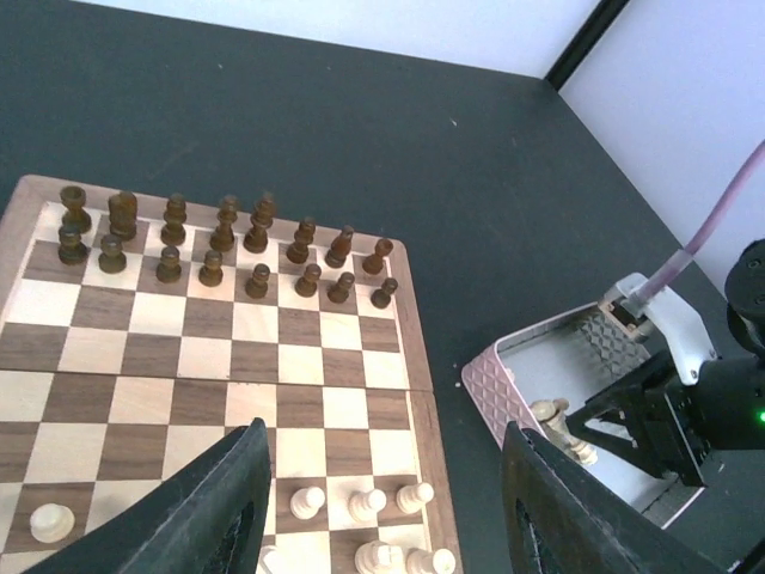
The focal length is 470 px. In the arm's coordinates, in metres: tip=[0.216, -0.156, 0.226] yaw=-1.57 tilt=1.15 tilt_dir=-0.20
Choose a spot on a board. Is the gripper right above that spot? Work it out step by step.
Board: at (128, 370)
Where the gripper would land: below the picture
Offset right in the picture ~ -0.081 m
Offset up in the picture ~ 0.096 m
Picture right, in the arm's axes = (cos(yaw), sin(yaw)) = (cos(-1.57), sin(-1.57)) = (0.001, -1.000)
Picture up, in the arm's axes = (-sin(yaw), cos(yaw)) = (1.000, 0.001)
Move = offset right * picture right + offset up * picture up = -0.081 * (0.001, -1.000) + 0.096 * (1.000, 0.001) = (0.096, 0.081) m
Target = tip + move = (0.216, -0.156) + (0.096, 0.081) = (0.312, -0.075) m
Length of the move = sqrt(0.096**2 + 0.081**2) = 0.126 m
Lined up (within 0.02 m)? 0.126 >= 0.02, so no
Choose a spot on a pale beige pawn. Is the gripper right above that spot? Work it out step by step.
Pale beige pawn: at (412, 496)
Where the gripper would land: below the picture
Offset right in the picture ~ 0.092 m
Offset up in the picture ~ 0.042 m
Picture right, in the arm's axes = (cos(yaw), sin(yaw)) = (cos(-1.57), sin(-1.57)) = (0.001, -1.000)
Picture up, in the arm's axes = (-sin(yaw), cos(yaw)) = (1.000, 0.001)
Move = offset right * picture right + offset up * picture up = 0.092 * (0.001, -1.000) + 0.042 * (1.000, 0.001) = (0.042, -0.092) m
Target = tip + move = (0.216, -0.156) + (0.042, -0.092) = (0.258, -0.248) m
Length of the move = sqrt(0.042**2 + (-0.092)**2) = 0.101 m
Lined up (within 0.02 m)? 0.101 >= 0.02, so no
